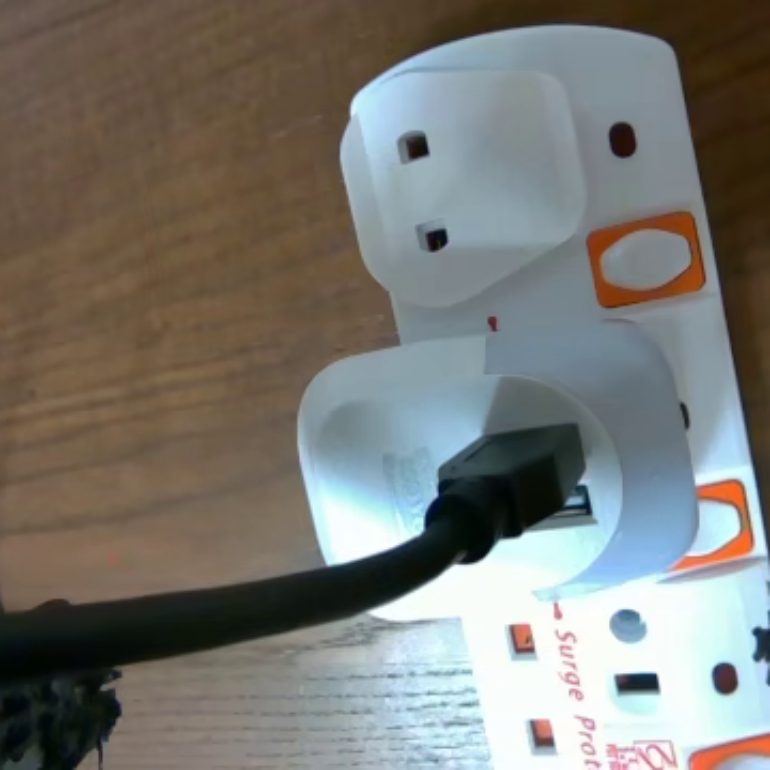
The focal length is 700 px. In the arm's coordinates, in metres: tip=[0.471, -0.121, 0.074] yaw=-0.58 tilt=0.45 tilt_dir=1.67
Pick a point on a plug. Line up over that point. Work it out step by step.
Plug: at (463, 170)
Going straight down, the gripper lands at: (459, 564)
Offset right in the image ≈ -0.004 m
Offset up in the image ≈ 0.072 m
Image right, in the arm's axes = (cos(yaw), sin(yaw)) = (cos(-0.58), sin(-0.58)) = (0.836, -0.548)
Image up, in the arm's axes = (-sin(yaw), cos(yaw)) = (0.548, 0.836)
Move = offset right · image right + offset up · image up = -0.004 · (0.836, -0.548) + 0.072 · (0.548, 0.836) = (0.036, 0.062) m
Target = tip + move = (0.471, -0.121) + (0.036, 0.062) = (0.507, -0.059) m
Length of the move = √(0.036² + 0.062²) = 0.072 m
Lined up before moving (within 0.02 m)? 0.072 ≥ 0.02, so no
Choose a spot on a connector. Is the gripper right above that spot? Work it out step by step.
Connector: at (510, 480)
Going straight down, the gripper lands at: (459, 564)
Offset right in the image ≈ 0.015 m
Offset up in the image ≈ 0.024 m
Image right, in the arm's axes = (cos(yaw), sin(yaw)) = (cos(-0.58), sin(-0.58)) = (0.836, -0.548)
Image up, in the arm's axes = (-sin(yaw), cos(yaw)) = (0.548, 0.836)
Move = offset right · image right + offset up · image up = 0.015 · (0.836, -0.548) + 0.024 · (0.548, 0.836) = (0.026, 0.012) m
Target = tip + move = (0.471, -0.121) + (0.026, 0.012) = (0.497, -0.109) m
Length of the move = √(0.026² + 0.012²) = 0.029 m
Lined up (within 0.02 m)? 0.029 ≥ 0.02, so no
